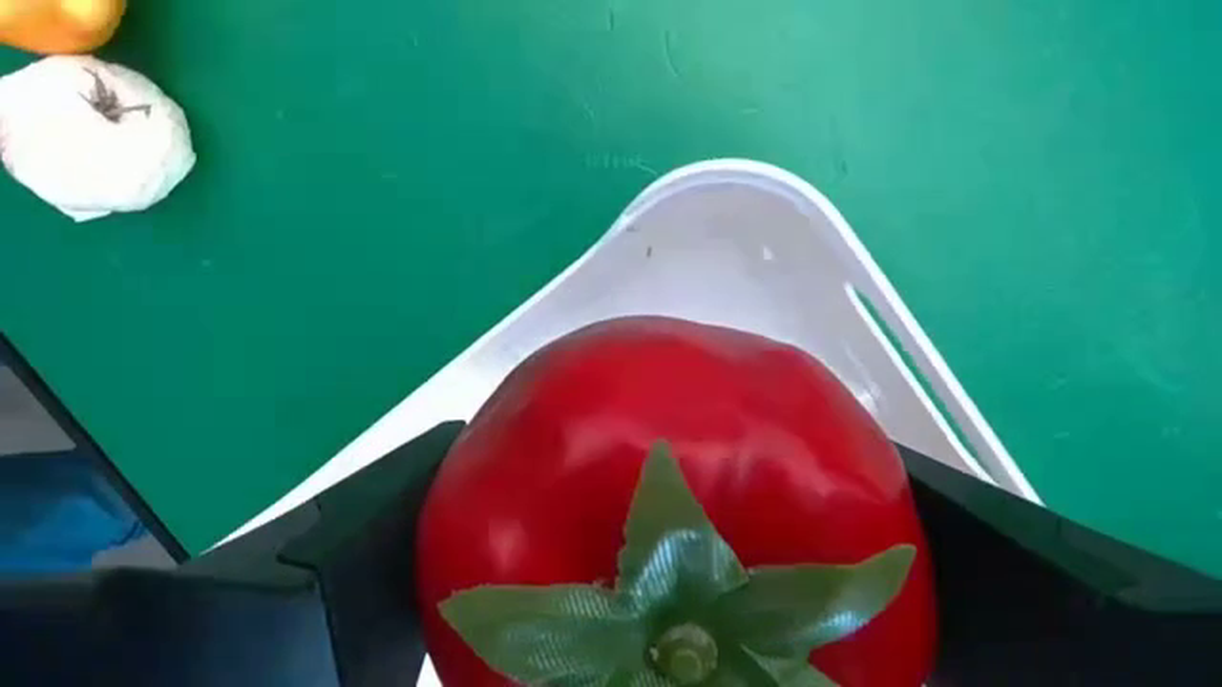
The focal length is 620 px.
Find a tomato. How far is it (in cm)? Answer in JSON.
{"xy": [791, 466], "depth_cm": 6.9}
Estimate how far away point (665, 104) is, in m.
0.181
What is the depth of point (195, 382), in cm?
23.2
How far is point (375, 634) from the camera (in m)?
0.069
